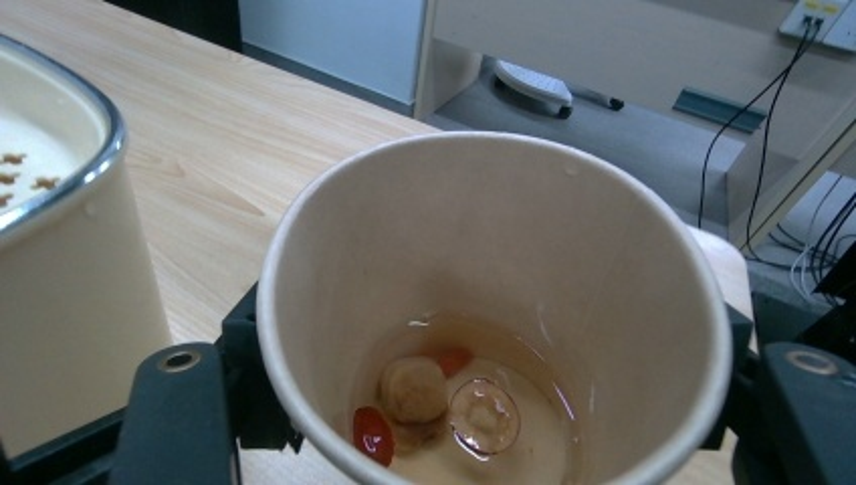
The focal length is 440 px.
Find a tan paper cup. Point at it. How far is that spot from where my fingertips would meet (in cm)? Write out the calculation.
Where the fingertips would meet: pixel (461, 267), depth ≈ 11.2 cm
Tan paper cup: pixel (489, 227), depth ≈ 11.2 cm
Forward = object depth − fingertip depth = 11.2 − 11.2 = 0.0 cm
Right of the fingertips ≈ 0.7 cm
Down from the fingertips ≈ -1.0 cm
Total distance = √(forward² + right² + down²) = √(0.0² + 0.7² + (-1.0)²) = 1.2 cm
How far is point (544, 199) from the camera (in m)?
0.10
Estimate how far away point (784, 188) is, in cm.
122.1
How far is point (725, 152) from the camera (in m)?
1.85
